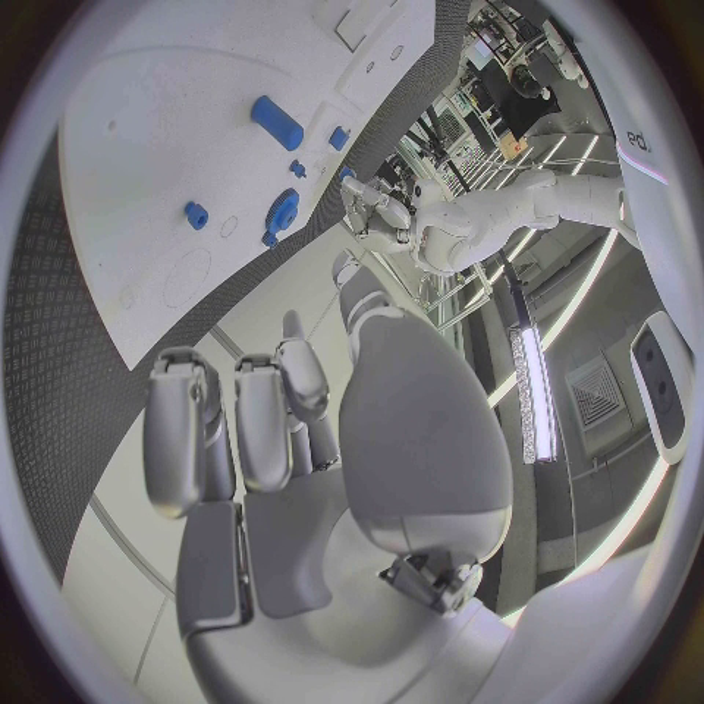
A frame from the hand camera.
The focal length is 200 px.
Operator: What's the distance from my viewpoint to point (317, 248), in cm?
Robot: 136.5
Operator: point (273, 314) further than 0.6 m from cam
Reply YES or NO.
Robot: YES
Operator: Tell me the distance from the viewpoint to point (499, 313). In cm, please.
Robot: 219.4
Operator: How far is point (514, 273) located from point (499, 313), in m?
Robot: 2.219
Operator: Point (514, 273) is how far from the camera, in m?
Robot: 0.549
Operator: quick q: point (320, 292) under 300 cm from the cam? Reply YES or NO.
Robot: YES
